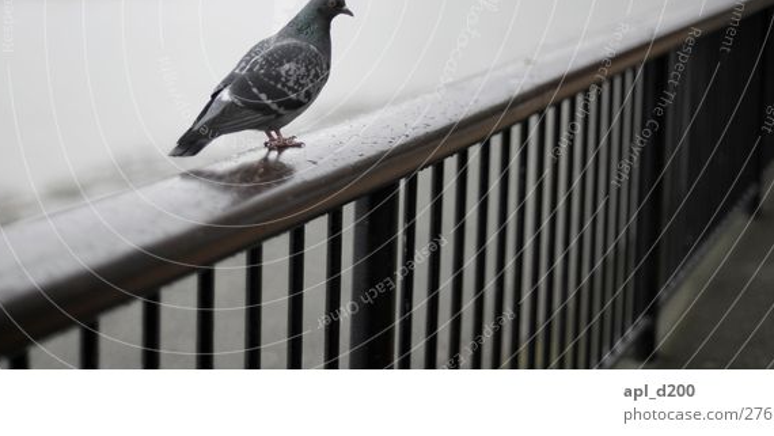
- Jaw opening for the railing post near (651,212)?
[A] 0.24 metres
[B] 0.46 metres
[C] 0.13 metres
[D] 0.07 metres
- D
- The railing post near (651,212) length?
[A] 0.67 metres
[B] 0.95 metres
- B
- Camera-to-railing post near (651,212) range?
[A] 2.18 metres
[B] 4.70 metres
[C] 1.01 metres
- B
